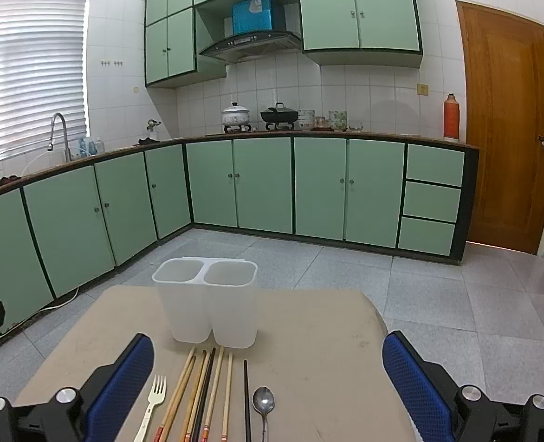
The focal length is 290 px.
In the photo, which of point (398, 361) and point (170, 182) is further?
point (170, 182)

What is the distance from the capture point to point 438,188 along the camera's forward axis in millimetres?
1504

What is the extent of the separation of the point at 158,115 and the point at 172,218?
112.9 cm

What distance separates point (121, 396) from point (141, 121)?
2724 millimetres

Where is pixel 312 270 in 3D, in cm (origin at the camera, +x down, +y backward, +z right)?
(28.9, -165.5, 24.0)

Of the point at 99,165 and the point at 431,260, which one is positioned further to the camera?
the point at 431,260

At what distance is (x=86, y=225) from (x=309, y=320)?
4.971 feet

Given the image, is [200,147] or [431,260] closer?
[431,260]

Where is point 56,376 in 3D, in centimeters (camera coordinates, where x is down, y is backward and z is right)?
(23.7, -30.9, -34.9)

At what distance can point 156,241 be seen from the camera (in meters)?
2.01

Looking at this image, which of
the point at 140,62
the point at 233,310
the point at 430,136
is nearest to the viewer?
the point at 233,310

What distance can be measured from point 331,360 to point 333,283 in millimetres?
1161

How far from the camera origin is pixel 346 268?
165.1 centimetres

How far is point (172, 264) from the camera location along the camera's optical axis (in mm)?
429

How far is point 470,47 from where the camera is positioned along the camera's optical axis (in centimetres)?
147.6

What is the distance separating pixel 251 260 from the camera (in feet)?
5.92

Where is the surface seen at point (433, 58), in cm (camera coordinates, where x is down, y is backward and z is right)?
(-127.6, -165.8, 121.5)

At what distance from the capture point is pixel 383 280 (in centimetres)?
149.8

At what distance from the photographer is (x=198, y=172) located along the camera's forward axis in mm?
2221

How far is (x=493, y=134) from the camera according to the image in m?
1.63

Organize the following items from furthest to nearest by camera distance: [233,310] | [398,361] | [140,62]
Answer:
[140,62] > [233,310] > [398,361]

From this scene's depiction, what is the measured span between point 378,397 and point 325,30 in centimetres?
196.5

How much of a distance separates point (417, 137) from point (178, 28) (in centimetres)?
206.3
